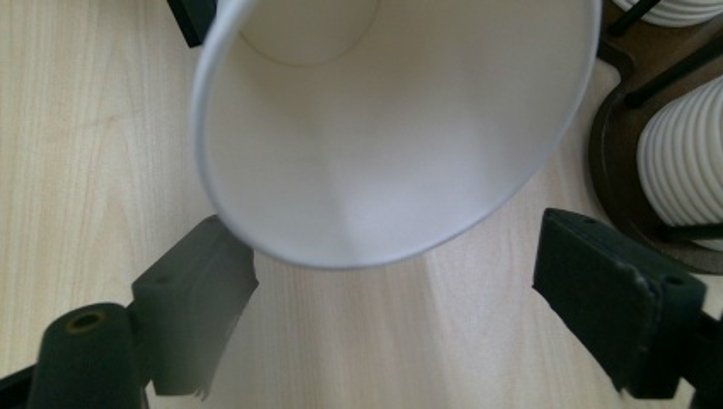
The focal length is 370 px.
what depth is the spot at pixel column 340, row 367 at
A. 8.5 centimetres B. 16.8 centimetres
B.
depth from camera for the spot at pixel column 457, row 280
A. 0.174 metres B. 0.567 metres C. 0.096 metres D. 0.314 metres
A.
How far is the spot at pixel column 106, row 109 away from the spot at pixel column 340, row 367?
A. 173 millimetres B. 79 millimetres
A.
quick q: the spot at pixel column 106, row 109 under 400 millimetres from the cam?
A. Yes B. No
A.
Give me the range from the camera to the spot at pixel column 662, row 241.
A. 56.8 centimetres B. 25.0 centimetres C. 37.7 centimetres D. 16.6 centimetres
D.
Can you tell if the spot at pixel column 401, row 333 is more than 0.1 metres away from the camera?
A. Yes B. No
A.
